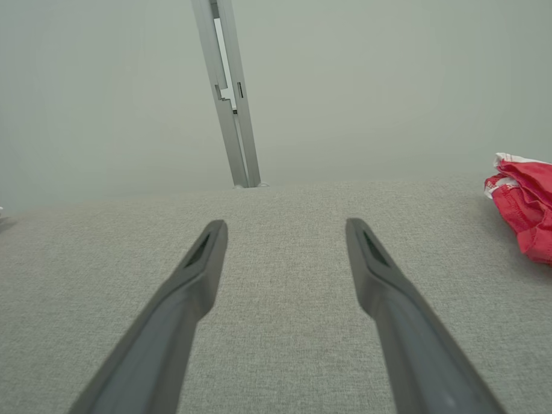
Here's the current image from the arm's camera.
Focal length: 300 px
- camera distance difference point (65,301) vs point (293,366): 8.3 cm
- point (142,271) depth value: 32.0 cm
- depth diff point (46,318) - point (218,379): 6.9 cm
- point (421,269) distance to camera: 27.4 cm
